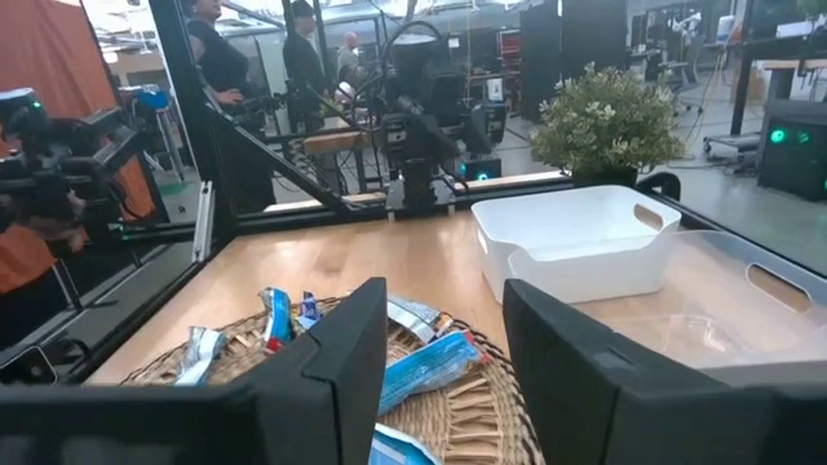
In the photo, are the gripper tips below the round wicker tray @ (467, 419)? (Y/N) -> N.
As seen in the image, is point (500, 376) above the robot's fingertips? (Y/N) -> N.
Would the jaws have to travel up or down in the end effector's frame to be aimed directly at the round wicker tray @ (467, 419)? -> Down.
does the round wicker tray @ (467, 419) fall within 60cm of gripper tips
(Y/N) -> Y.
